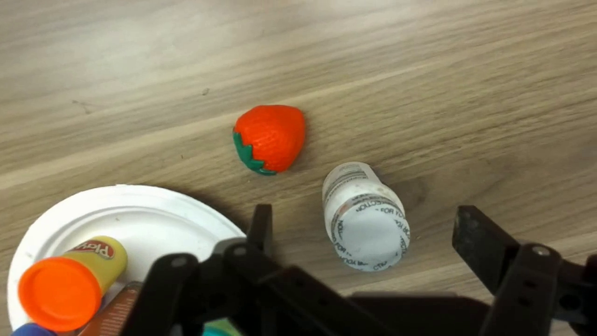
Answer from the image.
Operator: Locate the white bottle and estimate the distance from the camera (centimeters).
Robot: <369, 229>, 17.4 centimeters
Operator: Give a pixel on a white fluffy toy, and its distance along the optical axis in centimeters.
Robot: I don't see a white fluffy toy.
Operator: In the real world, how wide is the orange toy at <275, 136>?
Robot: 4.6 centimeters
